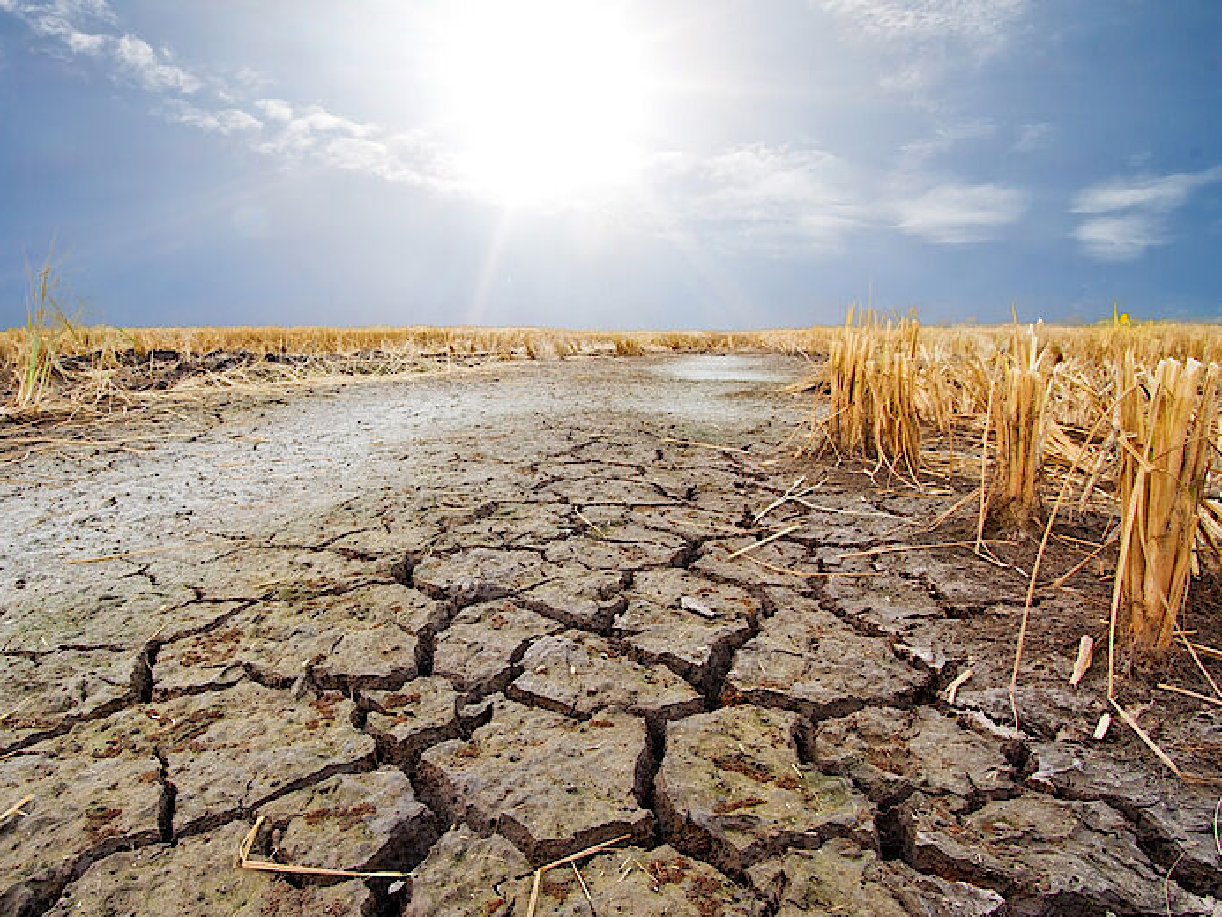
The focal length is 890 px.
- real length of the bundle of dry straw at x=1161, y=496 (centimetres): 29.0
- width of the bundle of dry straw at x=1161, y=496 (centimetres): 8.1
- estimated depth of the bundle of dry straw at x=1161, y=496 (centimetres): 89.0
